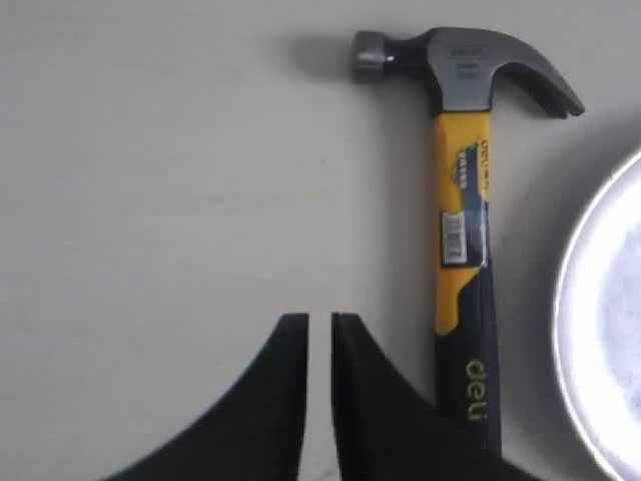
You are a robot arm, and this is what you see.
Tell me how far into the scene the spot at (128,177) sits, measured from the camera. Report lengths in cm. 24.2
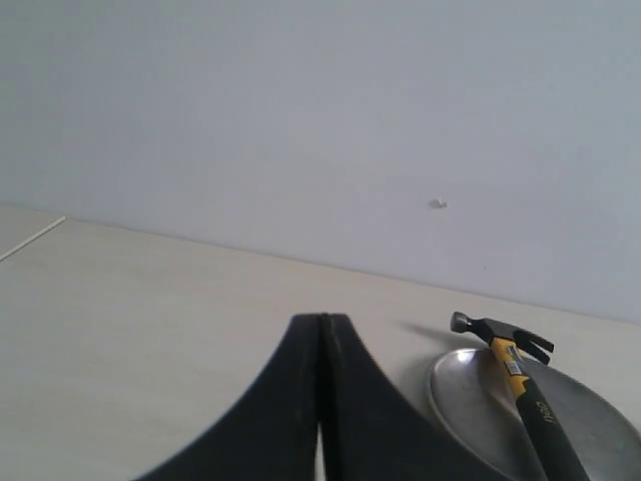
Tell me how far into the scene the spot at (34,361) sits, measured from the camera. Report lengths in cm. 42.8
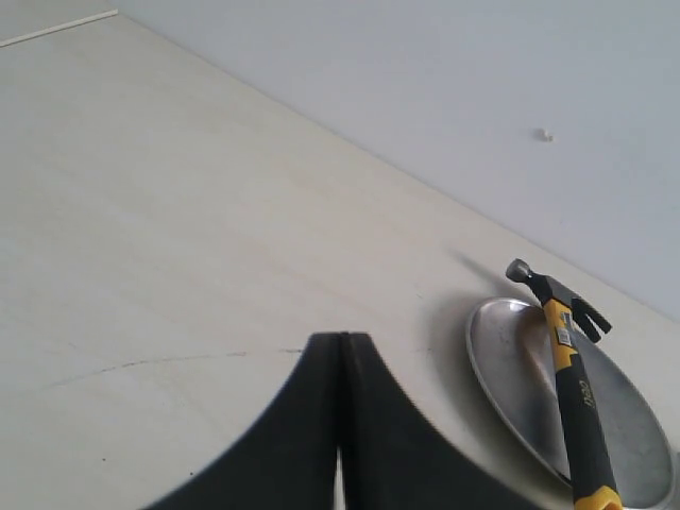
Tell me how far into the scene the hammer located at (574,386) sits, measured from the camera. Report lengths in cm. 40.6
